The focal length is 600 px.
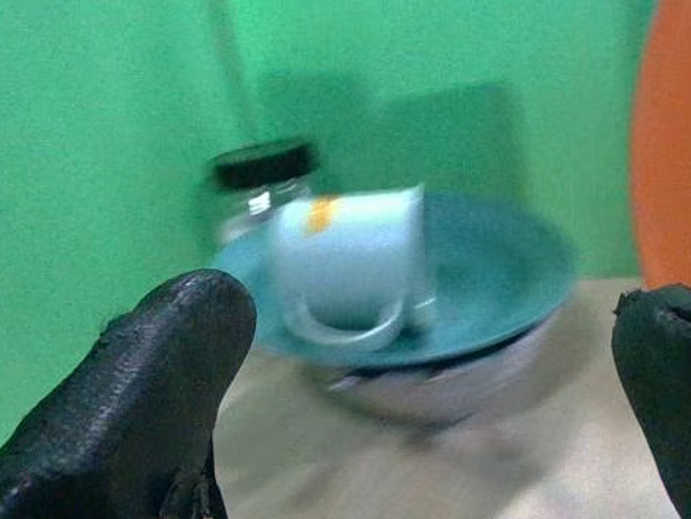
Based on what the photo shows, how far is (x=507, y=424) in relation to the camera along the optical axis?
351 millimetres

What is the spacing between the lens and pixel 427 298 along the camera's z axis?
33.5 cm

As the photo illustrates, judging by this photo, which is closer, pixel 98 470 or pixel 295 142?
pixel 98 470

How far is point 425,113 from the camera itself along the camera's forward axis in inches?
18.77

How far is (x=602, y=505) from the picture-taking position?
0.926 feet

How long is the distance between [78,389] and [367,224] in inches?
9.61

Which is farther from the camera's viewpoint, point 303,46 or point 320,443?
point 303,46

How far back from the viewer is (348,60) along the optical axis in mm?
493

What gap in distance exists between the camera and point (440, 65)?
457 millimetres

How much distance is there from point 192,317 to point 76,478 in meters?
0.03

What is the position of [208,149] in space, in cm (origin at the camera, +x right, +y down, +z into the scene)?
(-12.2, -9.8, 54.0)

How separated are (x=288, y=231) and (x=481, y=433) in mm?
165

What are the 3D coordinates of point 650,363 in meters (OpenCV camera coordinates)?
(0.045, 0.015, 0.086)

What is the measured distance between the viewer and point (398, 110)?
487mm

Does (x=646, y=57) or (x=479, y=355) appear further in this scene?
(x=479, y=355)

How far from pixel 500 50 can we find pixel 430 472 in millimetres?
300

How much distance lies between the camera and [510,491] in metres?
0.30

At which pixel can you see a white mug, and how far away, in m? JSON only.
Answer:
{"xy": [345, 263], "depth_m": 0.296}
